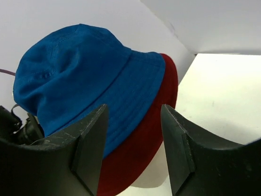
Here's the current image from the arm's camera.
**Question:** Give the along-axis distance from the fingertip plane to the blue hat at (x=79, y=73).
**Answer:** 0.060 m

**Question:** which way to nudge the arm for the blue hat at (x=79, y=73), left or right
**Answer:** Left

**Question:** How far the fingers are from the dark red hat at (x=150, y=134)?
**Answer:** 0.076 m

